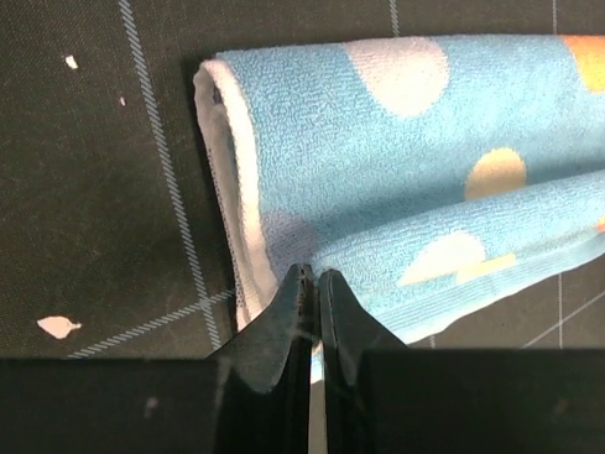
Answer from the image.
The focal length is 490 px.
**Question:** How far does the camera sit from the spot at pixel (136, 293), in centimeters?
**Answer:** Roughly 16.6 cm.

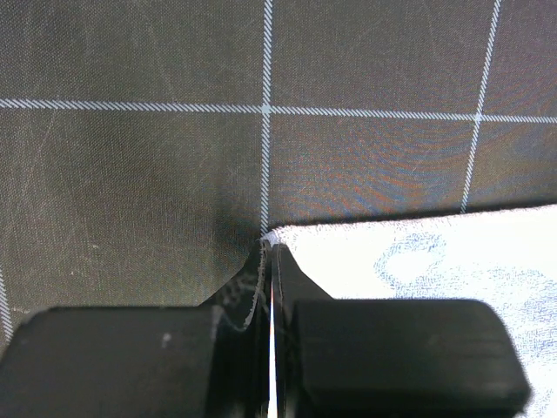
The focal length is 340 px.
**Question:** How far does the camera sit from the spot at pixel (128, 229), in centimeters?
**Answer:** Roughly 13.7 cm.

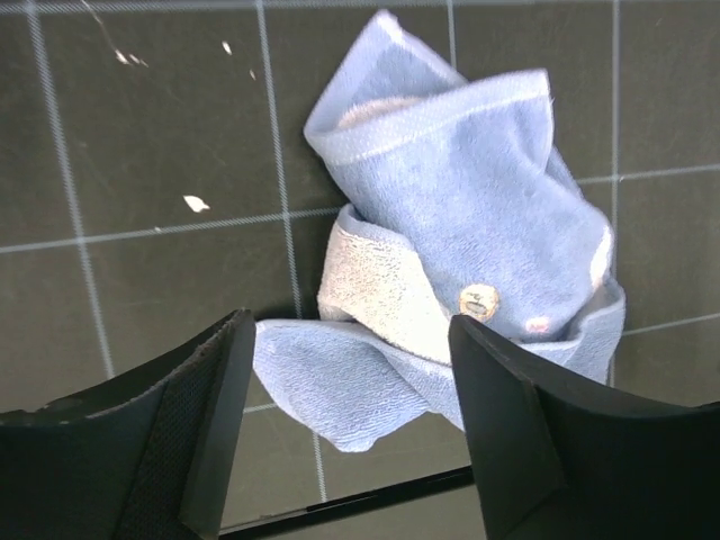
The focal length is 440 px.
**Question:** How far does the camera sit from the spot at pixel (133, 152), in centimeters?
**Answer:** Roughly 22.0 cm.

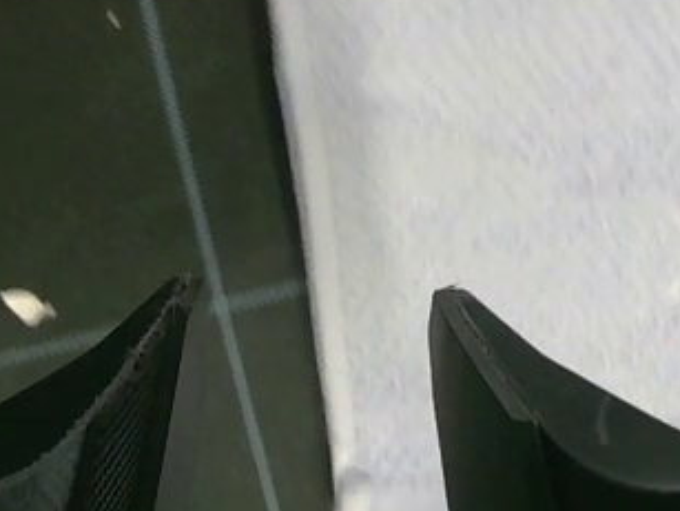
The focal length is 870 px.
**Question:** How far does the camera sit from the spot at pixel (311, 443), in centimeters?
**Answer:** Roughly 23.5 cm.

